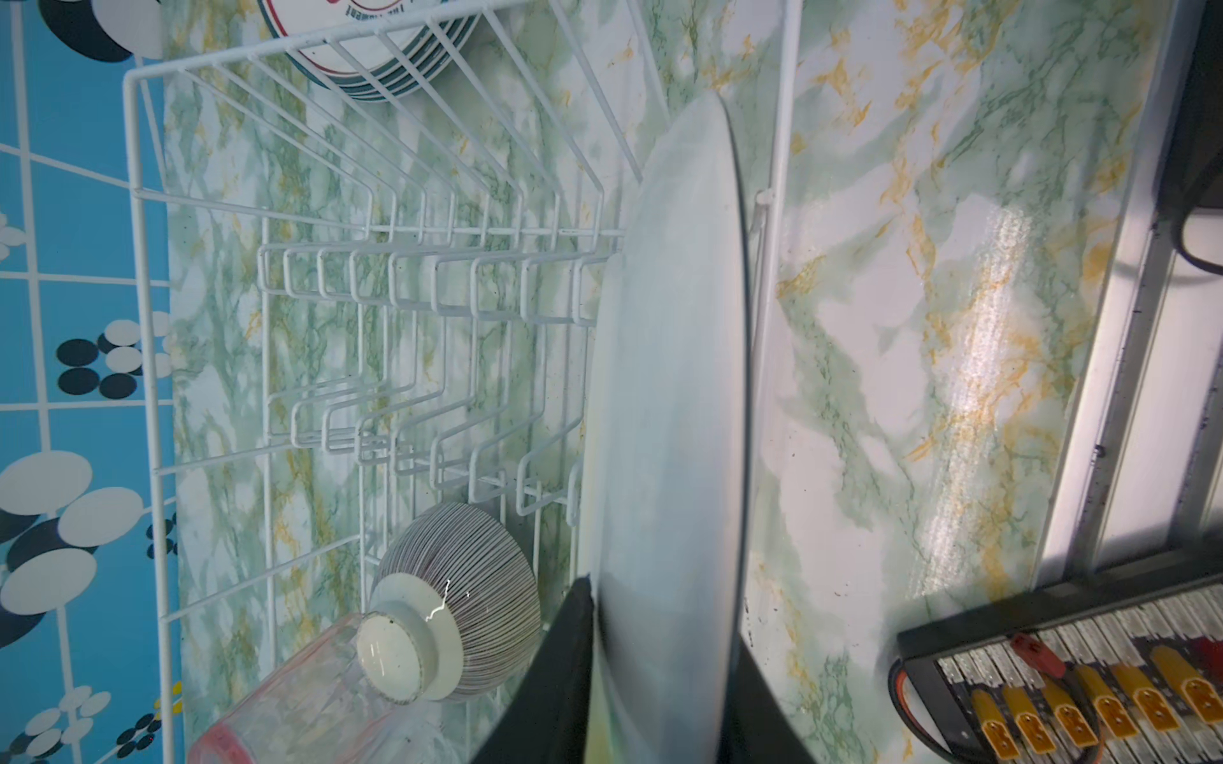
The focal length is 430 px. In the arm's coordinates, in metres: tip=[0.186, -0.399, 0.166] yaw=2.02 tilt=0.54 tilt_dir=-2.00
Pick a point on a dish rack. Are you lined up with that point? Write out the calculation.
Dish rack: pixel (529, 224)
Going straight down, the gripper lands at: (733, 435)
Gap right in the image ≈ -0.130 m
Gap up in the image ≈ 0.119 m
Image right, in the arm's axes = (cos(yaw), sin(yaw)) = (cos(2.02), sin(2.02)) = (-0.434, 0.901)
Image up, in the arm's axes = (-sin(yaw), cos(yaw)) = (-0.901, -0.434)
Move = gap right · image right + gap up · image up = -0.130 · (-0.434, 0.901) + 0.119 · (-0.901, -0.434) = (-0.051, -0.169) m
New position = tip + move = (0.186, -0.399) + (-0.051, -0.169) = (0.135, -0.568) m
Distance to move = √((-0.051)² + (-0.169)²) = 0.177 m
Lined up (within 0.02 m)? 0.177 ≥ 0.02, so no
